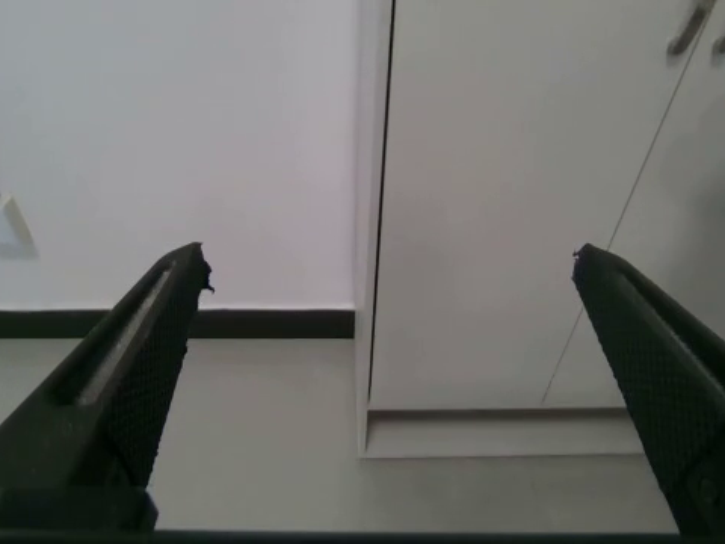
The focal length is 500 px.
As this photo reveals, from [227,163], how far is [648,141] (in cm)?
49.2

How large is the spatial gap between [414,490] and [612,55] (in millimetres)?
580

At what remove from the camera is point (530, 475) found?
71.8 centimetres

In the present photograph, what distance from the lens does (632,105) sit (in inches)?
15.44

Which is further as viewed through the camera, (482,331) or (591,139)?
(482,331)

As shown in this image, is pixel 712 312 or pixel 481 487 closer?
pixel 712 312

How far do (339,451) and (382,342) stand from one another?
26.7 centimetres

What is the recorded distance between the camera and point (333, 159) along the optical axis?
66.6 cm

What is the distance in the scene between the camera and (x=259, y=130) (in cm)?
63.9

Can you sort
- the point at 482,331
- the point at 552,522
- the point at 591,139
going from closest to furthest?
1. the point at 591,139
2. the point at 482,331
3. the point at 552,522

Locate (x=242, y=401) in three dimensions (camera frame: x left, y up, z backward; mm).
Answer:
(190, -203, -767)

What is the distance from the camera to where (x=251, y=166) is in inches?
26.30

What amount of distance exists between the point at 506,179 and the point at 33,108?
57.8cm

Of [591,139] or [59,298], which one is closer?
[591,139]

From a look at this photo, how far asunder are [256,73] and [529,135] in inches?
13.98

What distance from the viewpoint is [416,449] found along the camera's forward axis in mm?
715

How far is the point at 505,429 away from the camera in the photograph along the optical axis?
2.446ft

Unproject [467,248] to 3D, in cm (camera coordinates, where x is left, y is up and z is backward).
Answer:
(-9.8, 2.2, -46.7)

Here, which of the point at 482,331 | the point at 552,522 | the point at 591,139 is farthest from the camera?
the point at 552,522

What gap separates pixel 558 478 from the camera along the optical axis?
0.718 m

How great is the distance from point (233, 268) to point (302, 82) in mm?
307

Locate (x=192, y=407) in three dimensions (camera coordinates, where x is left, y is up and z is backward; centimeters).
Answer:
(26.5, -21.0, -75.4)

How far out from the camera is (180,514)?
64.4 cm
